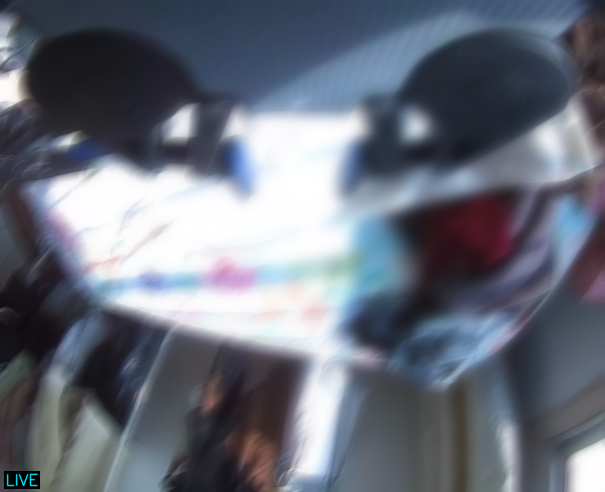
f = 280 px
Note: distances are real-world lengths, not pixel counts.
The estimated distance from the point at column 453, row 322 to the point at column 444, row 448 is 28.3 in.
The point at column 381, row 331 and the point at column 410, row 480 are 32.6 in apart.
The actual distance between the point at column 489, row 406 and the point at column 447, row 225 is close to 31.5 in.
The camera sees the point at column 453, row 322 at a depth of 17.4 in.
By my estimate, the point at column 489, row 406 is 27.5 in from the camera.
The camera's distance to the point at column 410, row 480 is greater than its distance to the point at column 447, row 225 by 19.0 in.
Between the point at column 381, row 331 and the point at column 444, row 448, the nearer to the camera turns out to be the point at column 381, row 331.
